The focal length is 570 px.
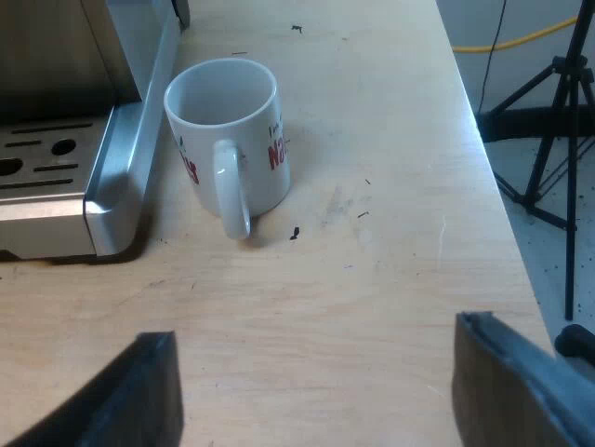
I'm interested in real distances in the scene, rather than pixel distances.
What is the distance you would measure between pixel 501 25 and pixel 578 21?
0.216 meters

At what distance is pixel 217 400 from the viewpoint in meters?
0.358

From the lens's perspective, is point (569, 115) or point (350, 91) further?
point (569, 115)

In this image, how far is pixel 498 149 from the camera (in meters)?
1.510

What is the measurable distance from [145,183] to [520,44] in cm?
106.5

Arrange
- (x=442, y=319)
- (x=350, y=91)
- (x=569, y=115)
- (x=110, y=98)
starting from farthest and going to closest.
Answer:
(x=569, y=115) > (x=350, y=91) > (x=110, y=98) > (x=442, y=319)

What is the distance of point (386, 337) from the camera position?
1.238 ft

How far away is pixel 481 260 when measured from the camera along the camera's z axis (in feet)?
1.352

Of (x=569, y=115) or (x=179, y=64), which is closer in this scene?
(x=179, y=64)

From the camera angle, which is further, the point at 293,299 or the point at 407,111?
the point at 407,111

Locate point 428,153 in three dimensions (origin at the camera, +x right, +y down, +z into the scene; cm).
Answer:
(10.5, -6.9, 48.9)

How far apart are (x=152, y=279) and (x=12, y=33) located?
21.3 centimetres

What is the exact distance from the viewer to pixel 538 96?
1.433 metres

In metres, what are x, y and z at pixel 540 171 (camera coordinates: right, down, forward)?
(0.524, -0.139, 1.279)

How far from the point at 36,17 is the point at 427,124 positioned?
0.327 m

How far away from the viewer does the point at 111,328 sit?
39.9 cm

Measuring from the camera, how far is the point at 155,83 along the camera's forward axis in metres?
0.508

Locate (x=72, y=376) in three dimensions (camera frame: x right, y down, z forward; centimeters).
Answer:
(-15.4, 9.4, 37.6)

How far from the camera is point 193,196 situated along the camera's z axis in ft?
1.569

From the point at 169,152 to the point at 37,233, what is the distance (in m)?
0.146

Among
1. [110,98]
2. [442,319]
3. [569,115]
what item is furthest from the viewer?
[569,115]

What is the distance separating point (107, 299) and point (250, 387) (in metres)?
0.131

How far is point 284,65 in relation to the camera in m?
0.592
